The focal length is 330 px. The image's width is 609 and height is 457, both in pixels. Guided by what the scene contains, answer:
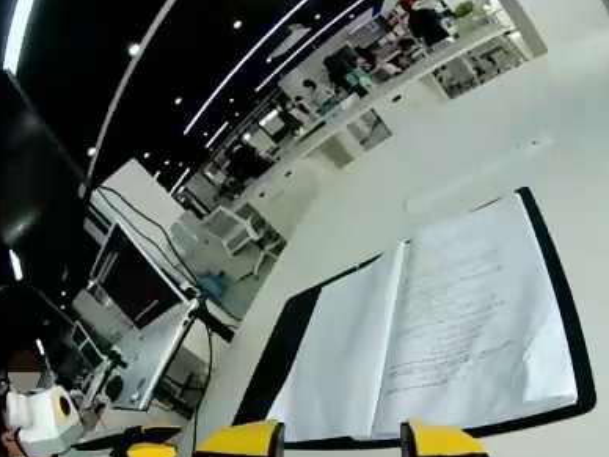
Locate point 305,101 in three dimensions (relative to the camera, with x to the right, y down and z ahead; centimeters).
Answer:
(-2.3, -240.1, 592.6)

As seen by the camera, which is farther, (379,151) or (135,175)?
(135,175)

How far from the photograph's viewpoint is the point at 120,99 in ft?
10.24

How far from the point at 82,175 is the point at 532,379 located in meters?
0.64

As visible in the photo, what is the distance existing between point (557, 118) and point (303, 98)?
5.96m

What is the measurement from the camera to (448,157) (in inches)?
25.19

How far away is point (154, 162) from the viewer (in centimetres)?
531.1

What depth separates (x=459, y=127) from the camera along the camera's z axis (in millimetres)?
733

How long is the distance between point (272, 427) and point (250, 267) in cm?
363.9

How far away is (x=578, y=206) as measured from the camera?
0.921 ft

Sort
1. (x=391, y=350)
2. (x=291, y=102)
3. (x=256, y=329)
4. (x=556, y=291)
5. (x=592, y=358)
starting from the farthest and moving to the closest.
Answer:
1. (x=291, y=102)
2. (x=256, y=329)
3. (x=391, y=350)
4. (x=556, y=291)
5. (x=592, y=358)

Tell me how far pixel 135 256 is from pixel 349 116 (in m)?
2.40

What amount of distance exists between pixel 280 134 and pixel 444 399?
5920 mm

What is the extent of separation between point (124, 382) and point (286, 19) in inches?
210.11

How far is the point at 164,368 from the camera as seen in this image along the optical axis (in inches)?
21.64

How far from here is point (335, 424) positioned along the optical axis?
0.997ft

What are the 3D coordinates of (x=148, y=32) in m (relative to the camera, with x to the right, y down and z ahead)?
(-1.464, -1.873, 2.442)

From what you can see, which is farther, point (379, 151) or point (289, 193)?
point (289, 193)

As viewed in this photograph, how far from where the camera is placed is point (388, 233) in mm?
577

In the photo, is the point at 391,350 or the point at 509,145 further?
the point at 509,145

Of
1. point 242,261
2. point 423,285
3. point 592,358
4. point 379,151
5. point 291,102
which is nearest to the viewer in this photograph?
point 592,358

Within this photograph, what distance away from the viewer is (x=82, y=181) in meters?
0.46

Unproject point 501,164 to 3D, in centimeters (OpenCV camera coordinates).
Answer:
(31.6, -11.8, 47.0)
